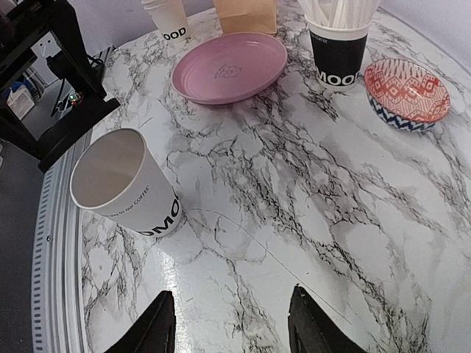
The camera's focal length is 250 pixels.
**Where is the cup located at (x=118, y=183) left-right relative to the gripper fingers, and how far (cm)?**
Left 11.5 centimetres.

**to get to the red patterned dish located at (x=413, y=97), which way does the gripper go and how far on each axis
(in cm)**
Right 25.5 centimetres / up 6.3 centimetres / forward 23.3 centimetres.

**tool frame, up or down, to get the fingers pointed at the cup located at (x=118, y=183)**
Down.

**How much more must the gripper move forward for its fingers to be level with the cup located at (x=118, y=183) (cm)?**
15.8 centimetres.

